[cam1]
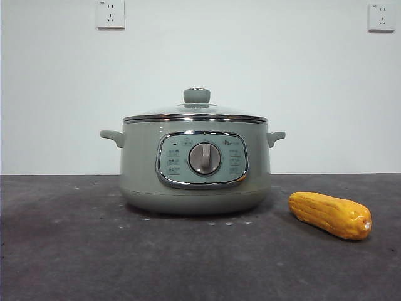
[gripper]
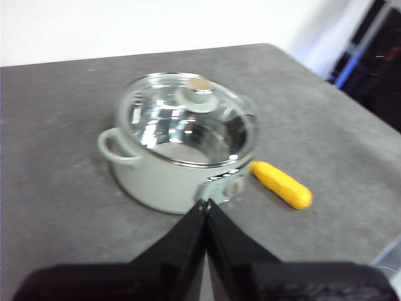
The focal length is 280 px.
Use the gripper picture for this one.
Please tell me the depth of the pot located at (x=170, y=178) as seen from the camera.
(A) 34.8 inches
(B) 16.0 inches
B
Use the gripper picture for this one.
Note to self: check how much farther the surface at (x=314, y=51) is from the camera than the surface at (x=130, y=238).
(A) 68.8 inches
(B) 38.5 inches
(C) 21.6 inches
B
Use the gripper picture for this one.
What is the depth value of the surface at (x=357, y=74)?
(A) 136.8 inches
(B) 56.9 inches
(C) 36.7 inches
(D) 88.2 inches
B
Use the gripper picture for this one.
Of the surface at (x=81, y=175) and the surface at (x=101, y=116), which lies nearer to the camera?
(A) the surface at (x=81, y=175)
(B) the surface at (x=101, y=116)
A
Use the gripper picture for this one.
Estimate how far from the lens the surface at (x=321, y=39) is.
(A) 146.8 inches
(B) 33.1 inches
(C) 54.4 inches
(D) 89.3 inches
C
